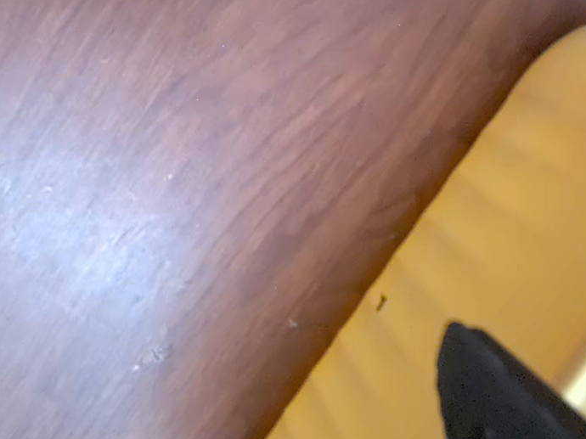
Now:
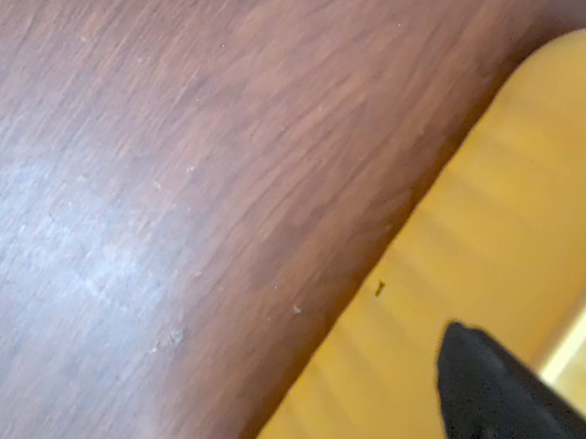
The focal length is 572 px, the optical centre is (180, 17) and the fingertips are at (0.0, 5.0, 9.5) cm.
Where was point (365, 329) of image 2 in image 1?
[365, 347]
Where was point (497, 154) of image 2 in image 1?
[510, 157]
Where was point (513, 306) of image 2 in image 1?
[527, 324]
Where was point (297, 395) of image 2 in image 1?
[294, 413]
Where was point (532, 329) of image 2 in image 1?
[553, 347]
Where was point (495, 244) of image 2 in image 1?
[506, 257]
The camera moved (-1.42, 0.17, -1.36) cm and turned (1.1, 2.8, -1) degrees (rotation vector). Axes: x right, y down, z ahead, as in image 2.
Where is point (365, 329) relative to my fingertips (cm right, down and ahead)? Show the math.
In image 1: (365, 347)
Lens distortion: small
Corrected for the turn = (365, 347) rotated by (-1.1, -2.8, 1) degrees = (331, 360)
Shift in x = 331 - 365 = -34 px
Pixels from centre = 331 - 180 = 151 px
Depth = (focal length * move right - pixels from centre * move ahead) / shift = (572 * (-1.42) - 151 * (-1.36)) / (-34) = (-812.24 - (-205.36)) / (-34) = -606.88 / (-34) = 17.8 cm
Right of the camera: about 5.8 cm
Down from the camera: about 9.1 cm
From the fingertips = (right, down, depth) - fingertips = (5.8, 9.1, 17.8) - (0.0, 5.0, 9.5) = (5.8, 4.1, 8.3) cm
Between the fingers? no
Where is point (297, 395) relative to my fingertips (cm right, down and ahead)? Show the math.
In image 1: (294, 413)
Lens distortion: small
Corrected for the turn = (294, 413) rotated by (-1.1, -2.8, 1) degrees = (260, 428)
Shift in x = 260 - 297 = -37 px
Pixels from centre = 260 - 180 = 80 px
Depth = (focal length * move right - pixels from centre * move ahead) / shift = (572 * (-1.42) - 80 * (-1.36)) / (-37) = (-812.24 - (-108.8)) / (-37) = -703.44 / (-37) = 19.0 cm
Right of the camera: about 3.9 cm
Down from the camera: about 11.8 cm
From the fingertips = (right, down, depth) - fingertips = (3.9, 11.8, 19.0) - (0.0, 5.0, 9.5) = (3.9, 6.8, 9.5) cm
Between the fingers? no
